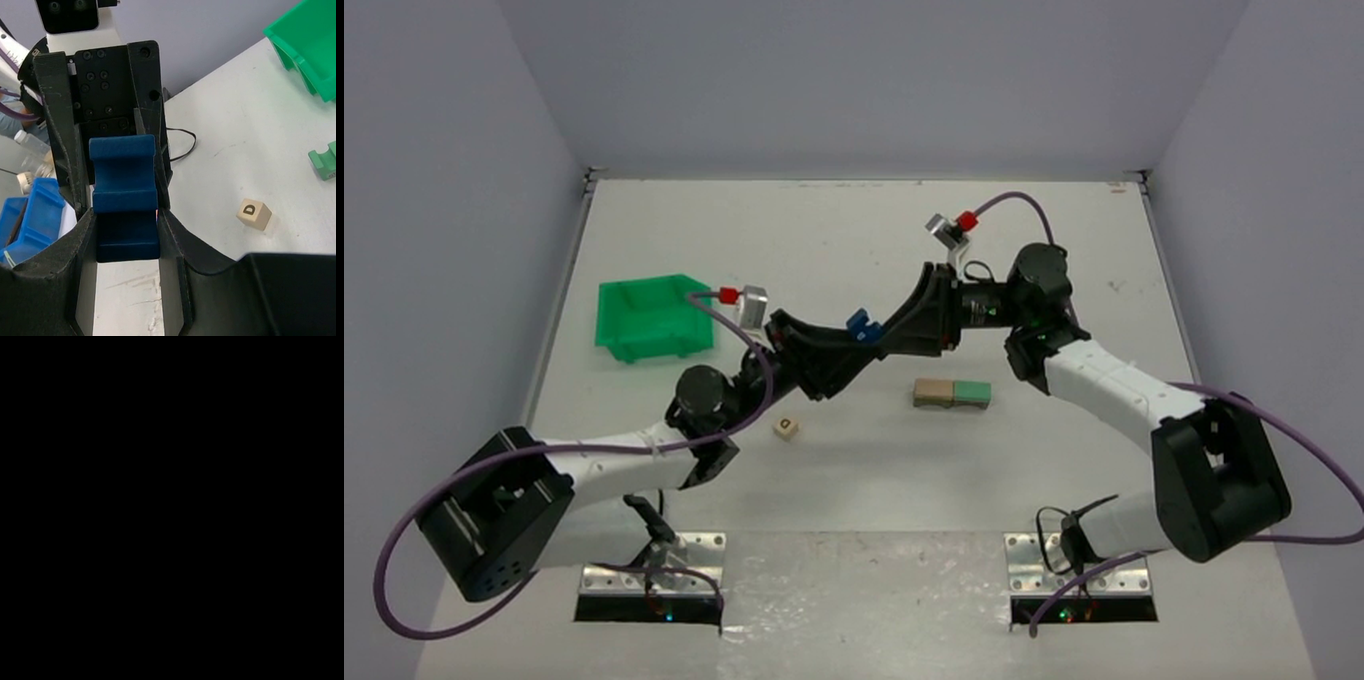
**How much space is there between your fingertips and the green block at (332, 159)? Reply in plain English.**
Right now, the green block at (332, 159) is 31.0 cm from the gripper tips.

